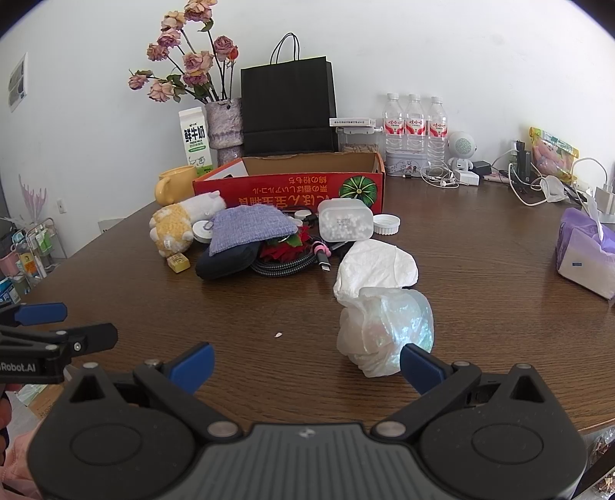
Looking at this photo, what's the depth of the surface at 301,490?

0.039 meters

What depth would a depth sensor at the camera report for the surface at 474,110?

0.622 meters

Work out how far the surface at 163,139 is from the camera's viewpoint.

0.879 meters

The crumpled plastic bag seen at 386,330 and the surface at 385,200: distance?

0.402 meters

